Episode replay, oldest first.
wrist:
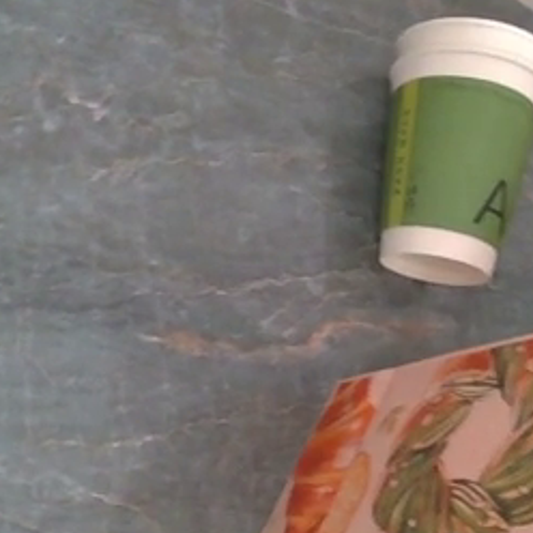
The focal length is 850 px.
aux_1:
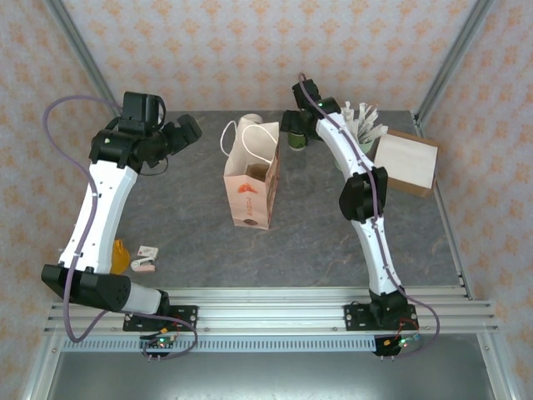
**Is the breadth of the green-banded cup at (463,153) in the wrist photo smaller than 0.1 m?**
Yes.

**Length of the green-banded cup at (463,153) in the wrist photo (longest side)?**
About 0.141 m.

